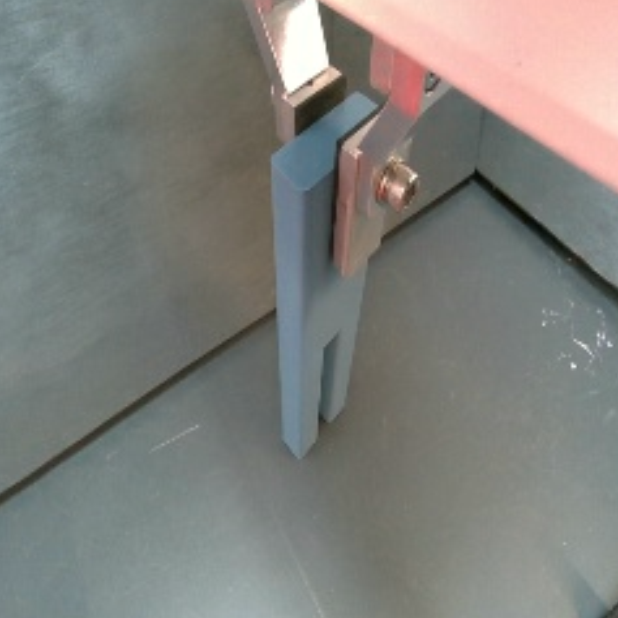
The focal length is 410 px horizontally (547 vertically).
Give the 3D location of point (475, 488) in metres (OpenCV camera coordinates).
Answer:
(0.091, 0.073, 0.221)

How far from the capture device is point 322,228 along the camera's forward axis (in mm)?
141

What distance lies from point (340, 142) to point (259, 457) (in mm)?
150

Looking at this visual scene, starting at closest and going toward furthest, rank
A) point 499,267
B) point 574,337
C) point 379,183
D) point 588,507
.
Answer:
point 379,183 → point 588,507 → point 574,337 → point 499,267

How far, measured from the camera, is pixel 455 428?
9.39 inches

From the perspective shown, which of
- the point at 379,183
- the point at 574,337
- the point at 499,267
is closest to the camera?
the point at 379,183

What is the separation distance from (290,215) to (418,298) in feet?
0.572

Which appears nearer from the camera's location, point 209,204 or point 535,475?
point 535,475

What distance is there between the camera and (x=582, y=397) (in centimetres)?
24.5

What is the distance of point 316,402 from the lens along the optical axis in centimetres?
21.1

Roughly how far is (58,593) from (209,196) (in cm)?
18.1

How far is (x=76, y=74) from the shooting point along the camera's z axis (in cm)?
22.5

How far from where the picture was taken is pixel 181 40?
0.246 metres

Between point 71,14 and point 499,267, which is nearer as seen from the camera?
point 71,14

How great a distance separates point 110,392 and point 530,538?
0.239 metres

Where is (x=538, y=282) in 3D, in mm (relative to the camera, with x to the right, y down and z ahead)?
(164, -14, 291)

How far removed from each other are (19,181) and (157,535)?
0.529ft

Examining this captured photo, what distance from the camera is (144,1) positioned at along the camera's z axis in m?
0.237

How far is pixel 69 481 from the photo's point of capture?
230mm

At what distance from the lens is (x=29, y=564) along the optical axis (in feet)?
0.686

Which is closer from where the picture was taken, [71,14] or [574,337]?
[71,14]

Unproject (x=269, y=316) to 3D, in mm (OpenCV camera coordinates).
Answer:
(-27, 4, 282)

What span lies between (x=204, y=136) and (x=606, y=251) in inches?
10.89
